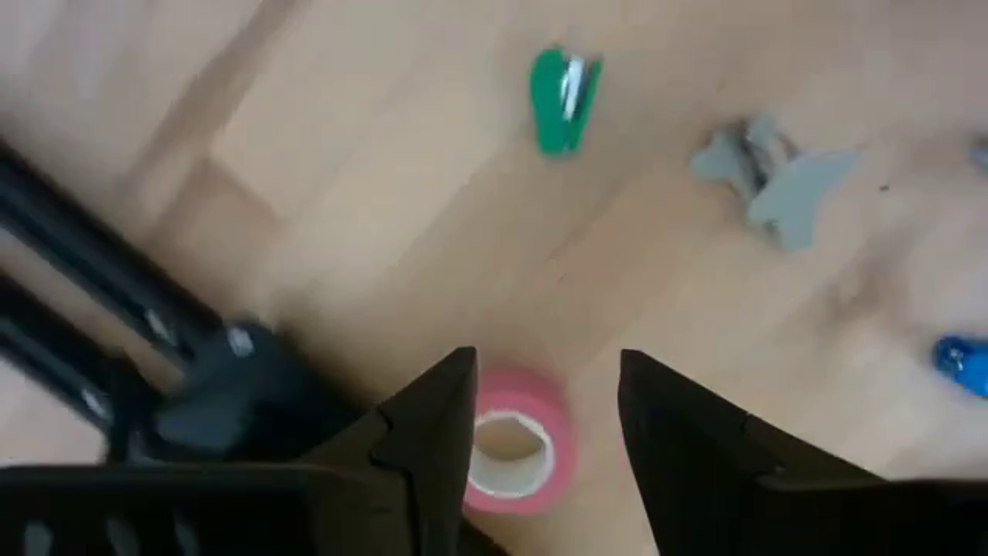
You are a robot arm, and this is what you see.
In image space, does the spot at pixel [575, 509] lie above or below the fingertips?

Below.

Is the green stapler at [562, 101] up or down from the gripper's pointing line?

Up.

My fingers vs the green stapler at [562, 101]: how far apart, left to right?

14 mm to the right.

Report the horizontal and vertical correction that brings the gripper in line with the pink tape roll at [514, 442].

2 mm to the left, then 100 mm down.

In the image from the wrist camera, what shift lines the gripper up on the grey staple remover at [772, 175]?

102 mm to the right, then 27 mm up.

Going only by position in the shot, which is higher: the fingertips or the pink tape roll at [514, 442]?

The fingertips.

